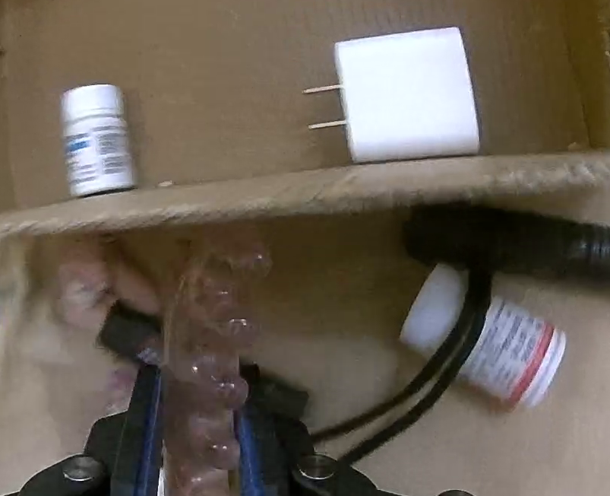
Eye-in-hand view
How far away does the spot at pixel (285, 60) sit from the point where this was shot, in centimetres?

16.7 centimetres

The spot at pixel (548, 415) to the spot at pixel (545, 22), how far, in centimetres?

13.0 centimetres

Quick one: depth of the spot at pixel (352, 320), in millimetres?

152 millimetres

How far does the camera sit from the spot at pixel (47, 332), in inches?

7.4 inches

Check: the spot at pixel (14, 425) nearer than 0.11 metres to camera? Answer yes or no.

No

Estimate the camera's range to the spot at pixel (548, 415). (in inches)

5.0 inches

